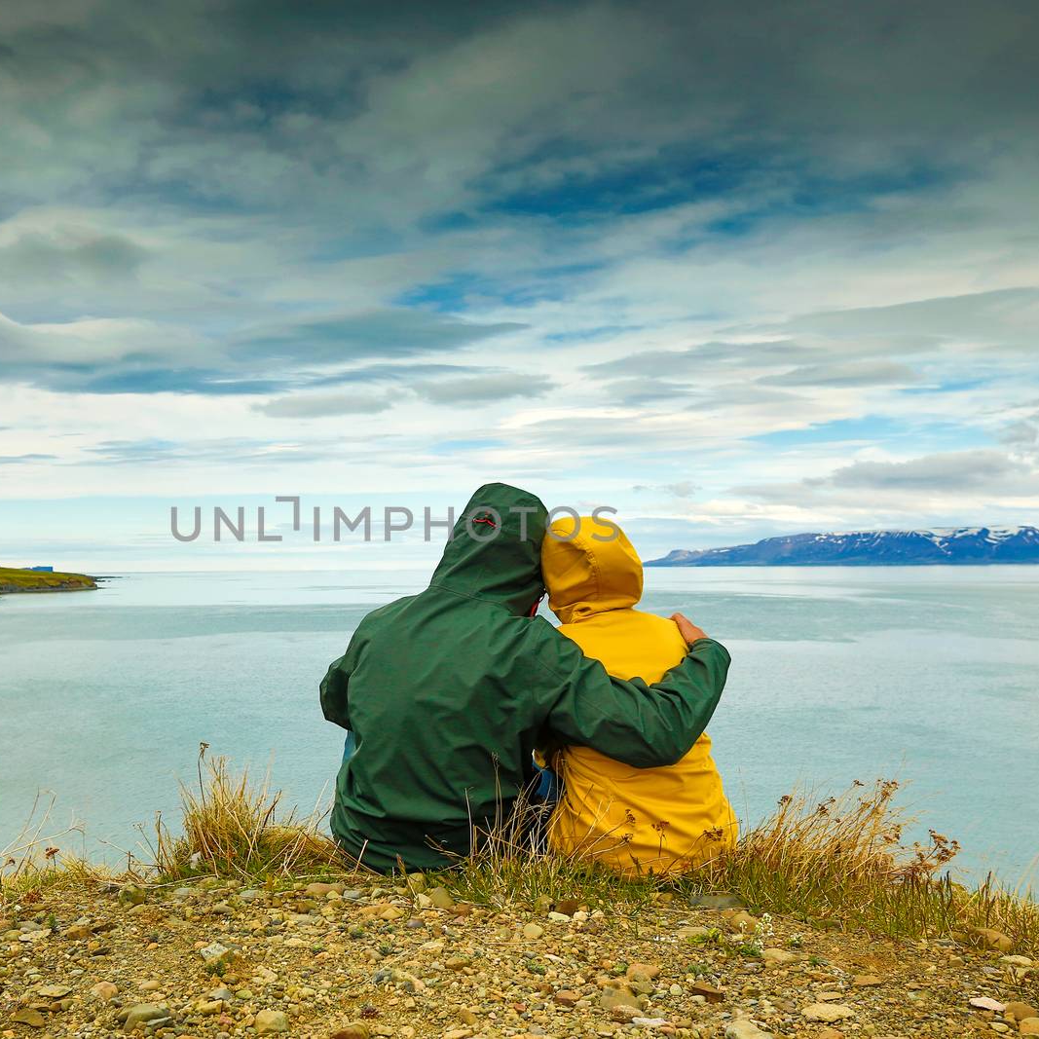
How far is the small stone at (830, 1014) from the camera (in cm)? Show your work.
Endpoints: (801, 1009), (853, 1016)
Physical size ≈ 18.4 cm
Apparent size = √((853 − 801)² + (1016 − 1009)²) = 52 px
Focal length ≈ 910 px
Depth = focal length × physical size ÷ apparent size = 910 × 18.4 ÷ 52 = 322.0 cm
